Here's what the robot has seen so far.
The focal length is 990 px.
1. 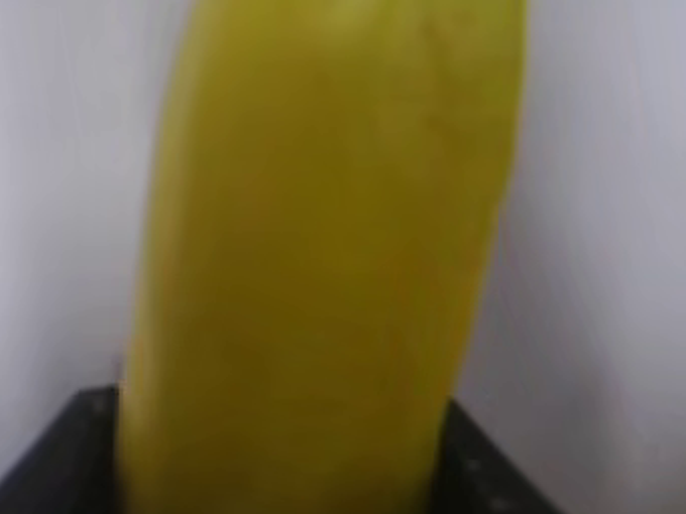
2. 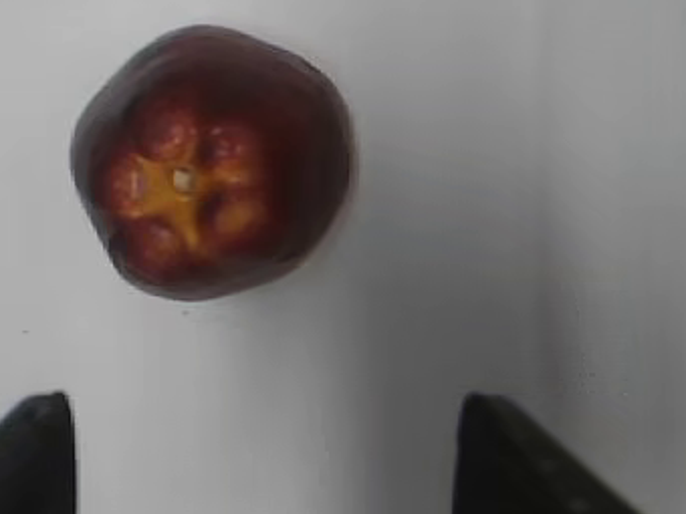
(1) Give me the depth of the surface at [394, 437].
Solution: The z-distance from the camera to the surface at [394, 437] is 33.7 centimetres.
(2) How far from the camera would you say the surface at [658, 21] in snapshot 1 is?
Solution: Measured from the camera, the surface at [658, 21] in snapshot 1 is 15.2 centimetres away.
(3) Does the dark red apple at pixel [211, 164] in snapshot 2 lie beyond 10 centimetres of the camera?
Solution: yes
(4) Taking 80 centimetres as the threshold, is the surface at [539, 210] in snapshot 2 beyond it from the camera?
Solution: no
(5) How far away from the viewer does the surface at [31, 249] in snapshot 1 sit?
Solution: The surface at [31, 249] in snapshot 1 has a depth from the camera of 15.2 centimetres.
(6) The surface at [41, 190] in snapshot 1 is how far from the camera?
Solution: The scene depth at the surface at [41, 190] in snapshot 1 is 15.0 centimetres.
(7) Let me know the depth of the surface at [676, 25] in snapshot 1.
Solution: The depth of the surface at [676, 25] in snapshot 1 is 15.2 centimetres.
